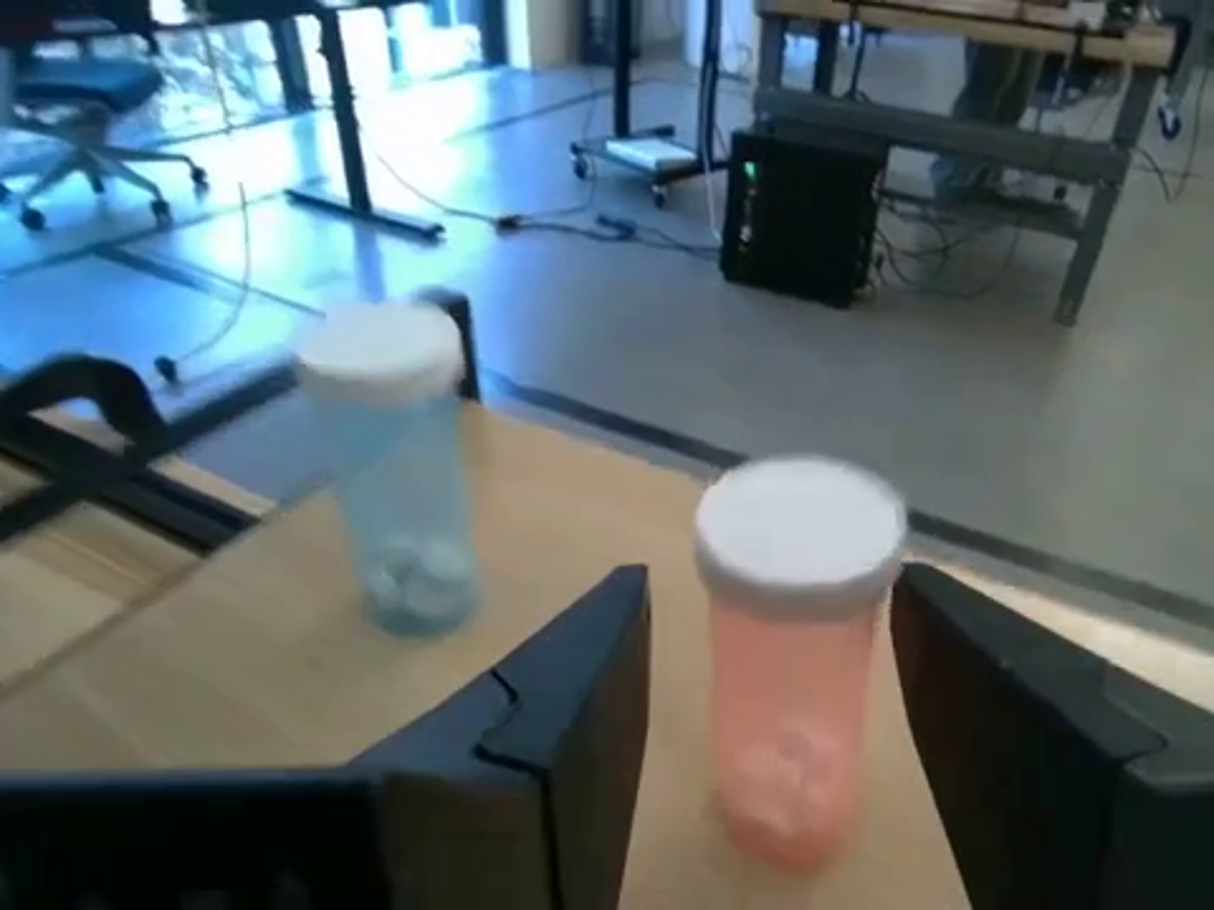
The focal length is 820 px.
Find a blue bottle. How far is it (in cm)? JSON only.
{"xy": [395, 481], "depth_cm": 14.6}
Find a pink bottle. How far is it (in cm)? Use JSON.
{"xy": [797, 643], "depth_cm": 10.0}
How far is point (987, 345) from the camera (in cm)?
253.4
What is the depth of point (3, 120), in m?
2.650
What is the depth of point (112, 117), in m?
2.897
